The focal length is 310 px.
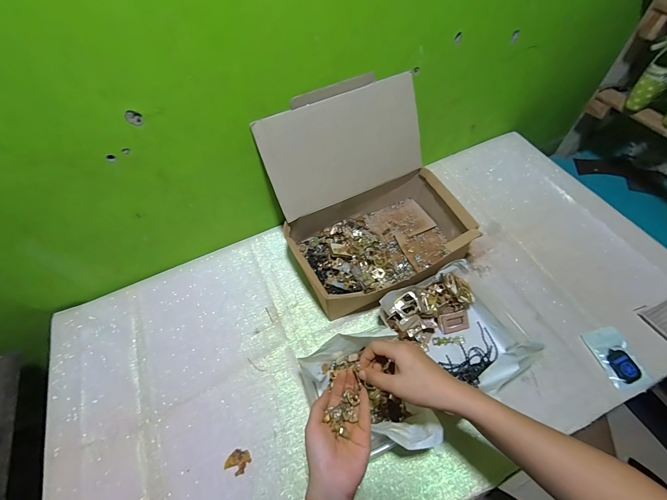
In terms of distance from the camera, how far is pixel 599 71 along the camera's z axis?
78.2cm

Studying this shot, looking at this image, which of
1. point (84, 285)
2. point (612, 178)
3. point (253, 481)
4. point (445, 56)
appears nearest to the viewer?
point (253, 481)

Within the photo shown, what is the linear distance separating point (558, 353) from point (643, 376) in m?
0.13

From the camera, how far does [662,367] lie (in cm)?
51.6

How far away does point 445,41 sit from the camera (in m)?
0.55

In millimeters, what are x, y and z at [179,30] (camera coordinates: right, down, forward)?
(-189, -269, 370)

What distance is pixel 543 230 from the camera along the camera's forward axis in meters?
0.66

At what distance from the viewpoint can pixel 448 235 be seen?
672mm

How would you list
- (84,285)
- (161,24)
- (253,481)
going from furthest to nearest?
(84,285), (253,481), (161,24)

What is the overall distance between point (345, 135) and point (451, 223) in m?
0.29

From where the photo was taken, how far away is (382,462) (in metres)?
0.49

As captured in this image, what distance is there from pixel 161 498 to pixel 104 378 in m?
0.23

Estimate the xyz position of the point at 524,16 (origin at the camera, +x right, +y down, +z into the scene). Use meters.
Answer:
(0.371, -0.457, 0.585)

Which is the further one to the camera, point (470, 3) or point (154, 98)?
point (470, 3)

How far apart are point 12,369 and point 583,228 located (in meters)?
1.18

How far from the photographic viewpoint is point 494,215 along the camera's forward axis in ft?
2.32

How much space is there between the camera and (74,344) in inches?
23.40

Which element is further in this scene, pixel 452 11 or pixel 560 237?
pixel 560 237

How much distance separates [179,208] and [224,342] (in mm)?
273

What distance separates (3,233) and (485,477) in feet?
2.73

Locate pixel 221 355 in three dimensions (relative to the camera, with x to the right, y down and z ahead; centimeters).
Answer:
(-21.1, 19.8, 58.6)

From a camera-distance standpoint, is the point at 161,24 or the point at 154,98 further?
the point at 154,98

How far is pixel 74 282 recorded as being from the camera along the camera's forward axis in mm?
614
